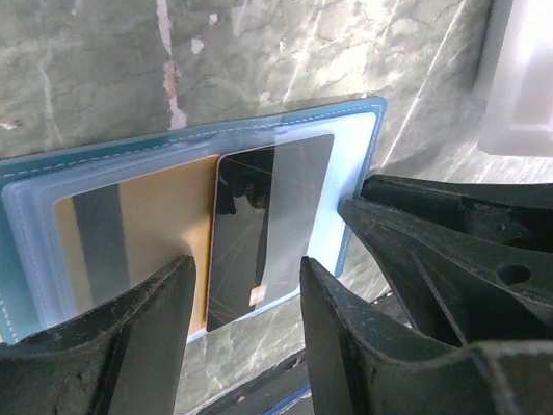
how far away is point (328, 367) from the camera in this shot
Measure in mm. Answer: 87 mm
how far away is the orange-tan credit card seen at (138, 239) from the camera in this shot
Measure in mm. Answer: 133 mm
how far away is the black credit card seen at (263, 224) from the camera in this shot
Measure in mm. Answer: 167 mm
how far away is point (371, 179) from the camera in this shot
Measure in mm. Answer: 197 mm
